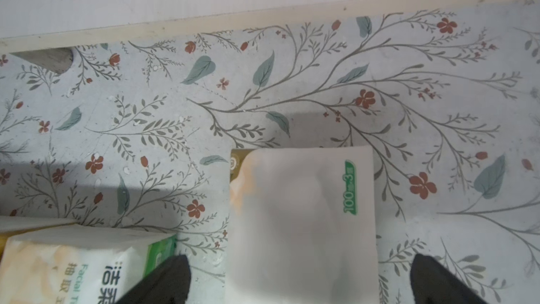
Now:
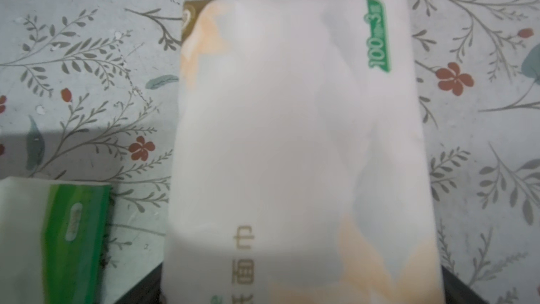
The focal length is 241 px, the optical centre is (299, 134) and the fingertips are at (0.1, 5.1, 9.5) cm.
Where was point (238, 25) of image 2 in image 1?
[265, 175]
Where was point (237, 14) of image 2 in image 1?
[265, 167]
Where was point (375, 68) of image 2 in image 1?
[347, 212]
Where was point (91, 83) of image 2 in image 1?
[162, 155]
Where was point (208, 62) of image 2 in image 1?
[248, 200]
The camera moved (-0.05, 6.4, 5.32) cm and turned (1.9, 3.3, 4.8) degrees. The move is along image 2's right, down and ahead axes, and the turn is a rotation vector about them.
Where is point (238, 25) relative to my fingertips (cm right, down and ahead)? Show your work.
Same point in image 1: (265, 175)
Lens distortion: small, but non-square pixels can throw off triangulation
Depth: about 8.9 cm
Right of the camera: about -2.3 cm
Down from the camera: about -3.7 cm
From the fingertips = (right, down, depth) - fingertips = (-2.3, -3.7, 8.9) - (0.1, 5.1, 9.5) = (-2.4, -8.8, -0.6) cm
If I closed now, would that point be between the fingertips? no
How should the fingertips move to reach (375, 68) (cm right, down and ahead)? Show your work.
Same point in image 1: (347, 212)
Lens distortion: small, but non-square pixels can throw off triangulation
Depth: about 8.3 cm
Right of the camera: about 2.6 cm
Down from the camera: about -2.1 cm
From the fingertips = (right, down, depth) - fingertips = (2.6, -2.1, 8.3) - (0.1, 5.1, 9.5) = (2.5, -7.2, -1.2) cm
If I closed now, would that point be between the fingertips? no
